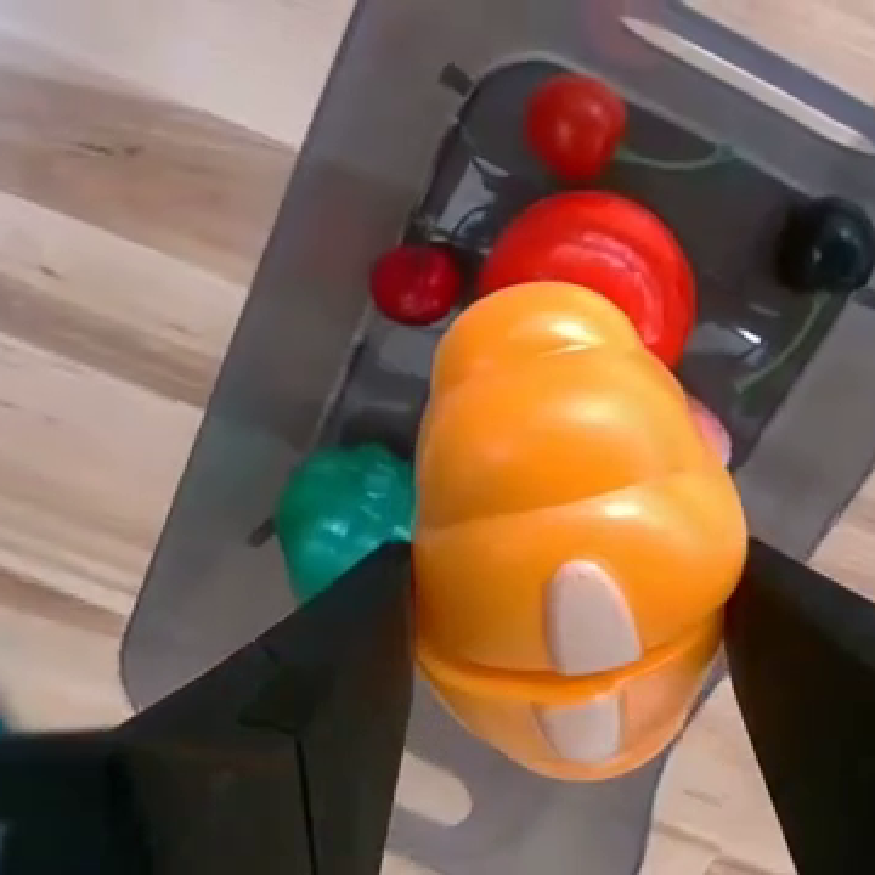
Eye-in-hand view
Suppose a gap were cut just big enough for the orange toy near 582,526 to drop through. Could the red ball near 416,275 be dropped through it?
yes
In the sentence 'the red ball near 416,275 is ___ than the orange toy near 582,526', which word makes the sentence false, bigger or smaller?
bigger
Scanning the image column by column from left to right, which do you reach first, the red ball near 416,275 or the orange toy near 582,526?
the red ball
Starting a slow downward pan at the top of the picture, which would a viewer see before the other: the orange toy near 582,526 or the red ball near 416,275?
the red ball
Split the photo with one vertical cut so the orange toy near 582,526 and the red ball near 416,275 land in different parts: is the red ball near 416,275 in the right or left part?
left
